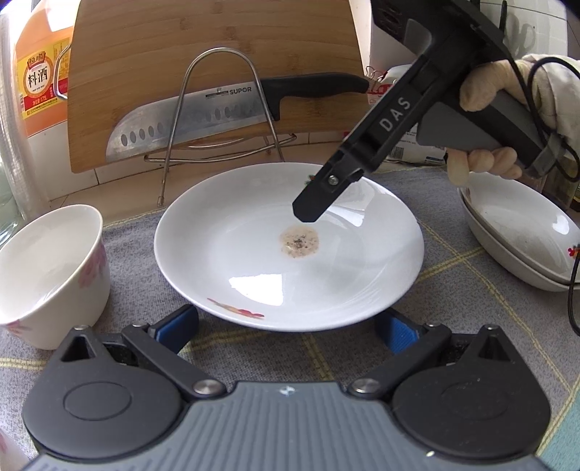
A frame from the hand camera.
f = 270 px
Against the cutting board @ <218, 57> as a reference, what is the depth of the grey cloth @ <253, 358> relative to the camera? Answer farther or closer. closer
Looking at the grey cloth @ <253, 358>, would the brown speckled stain have to come closer to the camera or go farther from it to end up there? closer
Is the brown speckled stain too wide to be grasped by fingers that can open only to 0.051 m? True or false? false
